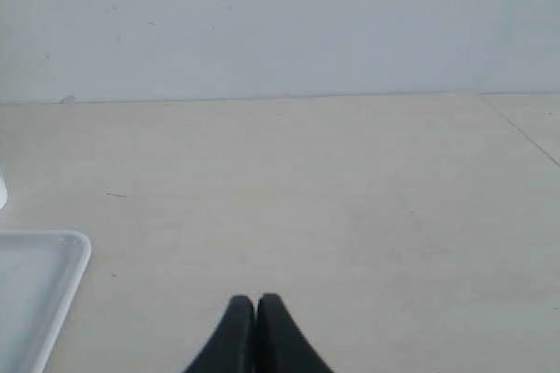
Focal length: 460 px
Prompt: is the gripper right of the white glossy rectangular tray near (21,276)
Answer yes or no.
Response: yes

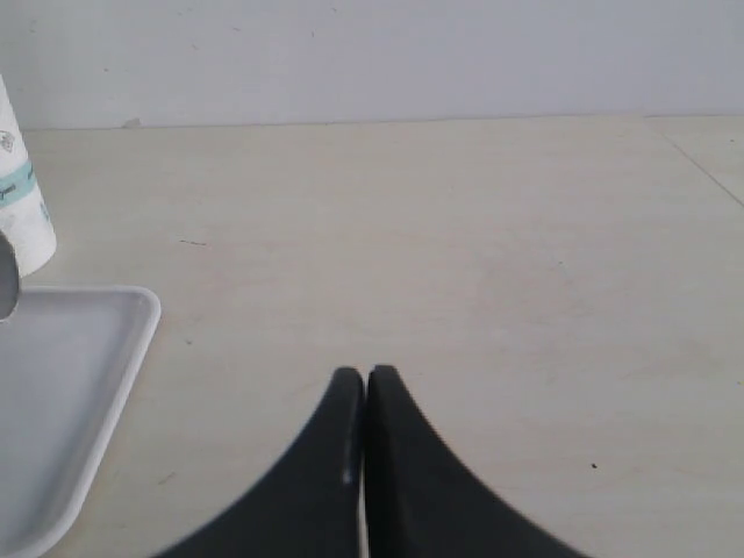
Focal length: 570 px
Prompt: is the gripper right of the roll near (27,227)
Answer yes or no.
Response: yes

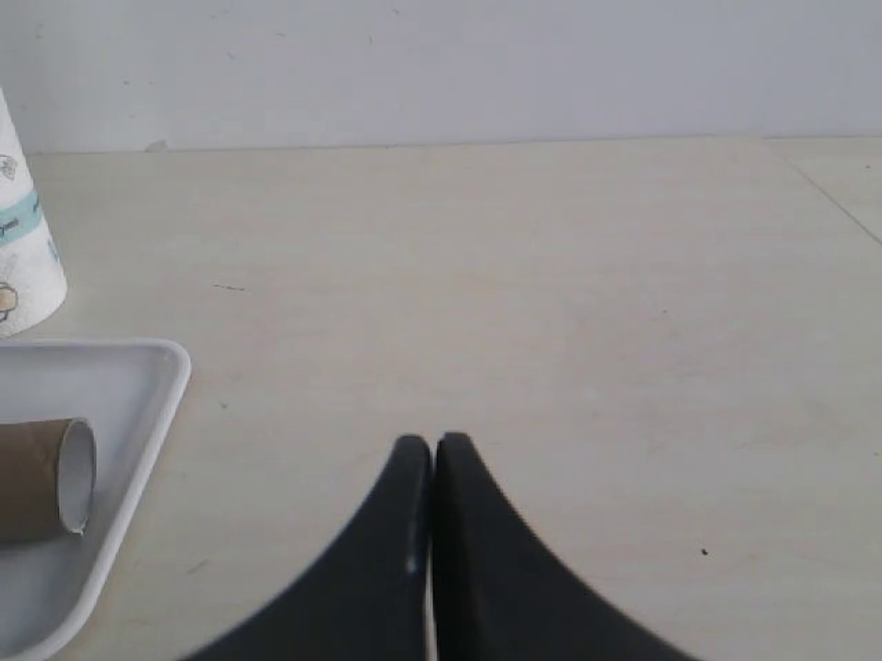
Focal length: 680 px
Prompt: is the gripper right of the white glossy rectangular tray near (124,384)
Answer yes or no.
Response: yes

